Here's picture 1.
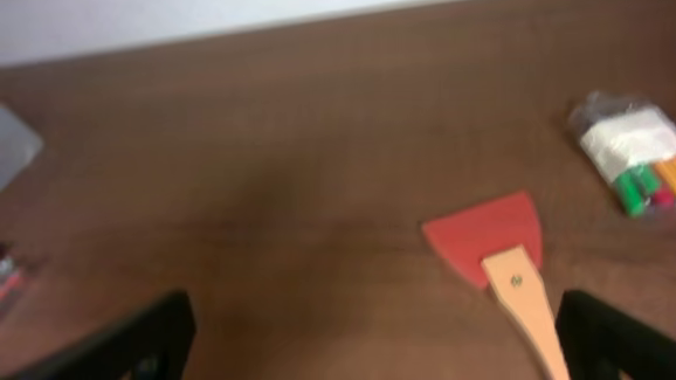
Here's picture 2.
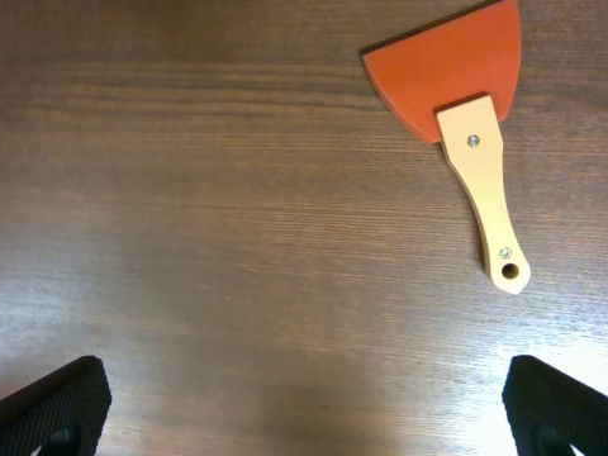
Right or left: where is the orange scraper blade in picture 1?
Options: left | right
right
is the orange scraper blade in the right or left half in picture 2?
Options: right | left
right
